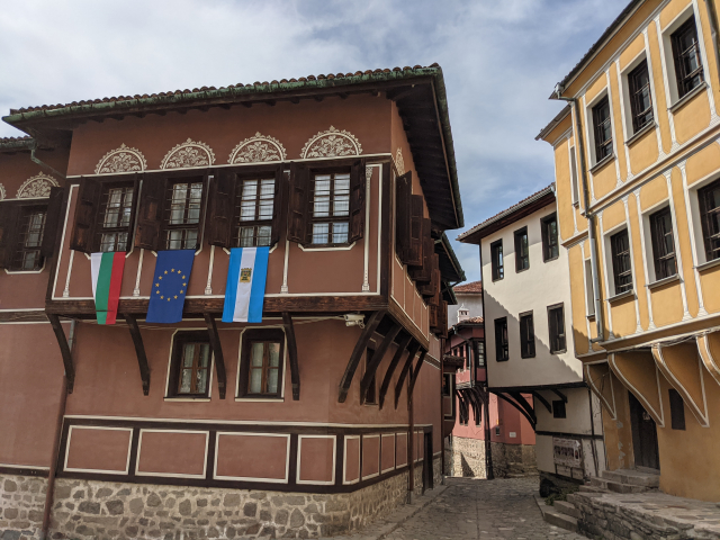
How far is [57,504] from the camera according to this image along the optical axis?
10.4 metres

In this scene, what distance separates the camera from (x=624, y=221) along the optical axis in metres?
10.5

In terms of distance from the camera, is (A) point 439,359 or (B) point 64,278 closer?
(B) point 64,278

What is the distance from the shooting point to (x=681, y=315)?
28.9 ft

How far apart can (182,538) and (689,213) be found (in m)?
10.0

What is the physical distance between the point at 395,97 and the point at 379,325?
4459 millimetres

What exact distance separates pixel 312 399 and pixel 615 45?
8952mm

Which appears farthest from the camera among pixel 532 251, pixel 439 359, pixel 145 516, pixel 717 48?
pixel 439 359

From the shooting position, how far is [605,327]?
432 inches

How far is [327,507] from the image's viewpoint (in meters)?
9.36

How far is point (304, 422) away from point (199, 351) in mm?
2651

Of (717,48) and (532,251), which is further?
(532,251)

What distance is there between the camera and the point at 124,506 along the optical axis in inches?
397

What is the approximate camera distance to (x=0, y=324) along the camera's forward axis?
39.2 feet

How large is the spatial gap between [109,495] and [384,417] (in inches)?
222

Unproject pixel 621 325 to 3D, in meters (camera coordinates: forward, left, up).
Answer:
(10.45, -4.95, -1.05)

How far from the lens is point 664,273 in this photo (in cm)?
958

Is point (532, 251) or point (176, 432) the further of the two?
point (532, 251)

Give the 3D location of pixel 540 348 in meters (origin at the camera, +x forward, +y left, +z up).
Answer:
(16.31, -5.33, -2.31)

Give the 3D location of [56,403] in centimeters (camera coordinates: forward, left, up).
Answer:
(1107, 608, -267)

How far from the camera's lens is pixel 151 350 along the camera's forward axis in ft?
35.5

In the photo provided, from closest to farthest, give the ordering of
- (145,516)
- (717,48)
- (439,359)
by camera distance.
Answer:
(717,48) → (145,516) → (439,359)

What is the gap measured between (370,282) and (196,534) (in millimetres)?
5358
